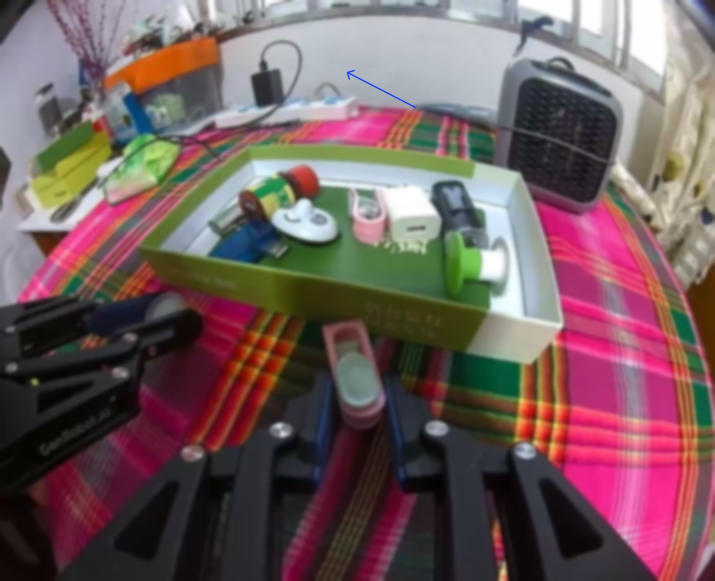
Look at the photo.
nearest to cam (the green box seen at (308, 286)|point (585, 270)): The green box seen at (308, 286).
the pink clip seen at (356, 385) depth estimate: 10.3 centimetres.
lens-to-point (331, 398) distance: 9.7 centimetres.
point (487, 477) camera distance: 6.1 centimetres.
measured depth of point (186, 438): 10.8 centimetres.
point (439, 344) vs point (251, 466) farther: Point (439, 344).
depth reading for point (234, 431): 11.2 centimetres.
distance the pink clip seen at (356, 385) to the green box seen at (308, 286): 4.8 centimetres.
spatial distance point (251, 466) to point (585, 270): 23.1 centimetres.
